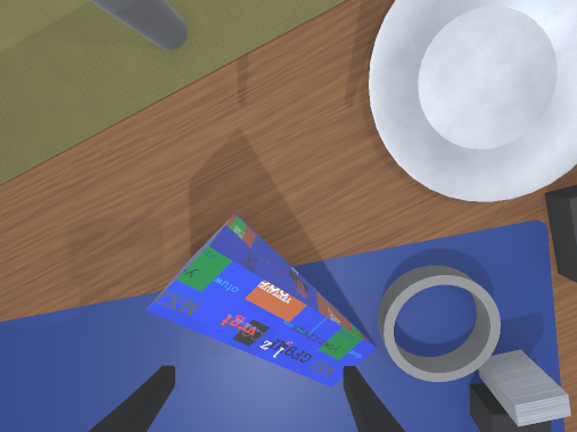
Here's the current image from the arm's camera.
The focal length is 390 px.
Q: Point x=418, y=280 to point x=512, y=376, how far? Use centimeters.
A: 10.8
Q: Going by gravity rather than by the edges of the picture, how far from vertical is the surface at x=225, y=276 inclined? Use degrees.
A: 59
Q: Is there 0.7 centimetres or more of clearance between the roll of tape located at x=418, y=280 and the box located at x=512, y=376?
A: Yes.
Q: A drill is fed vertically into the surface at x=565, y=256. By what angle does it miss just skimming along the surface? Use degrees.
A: 0
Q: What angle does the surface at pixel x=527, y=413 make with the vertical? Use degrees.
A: 90
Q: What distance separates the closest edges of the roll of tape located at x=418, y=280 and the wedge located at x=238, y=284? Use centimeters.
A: 0.8
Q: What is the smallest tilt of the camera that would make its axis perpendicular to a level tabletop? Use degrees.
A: 11
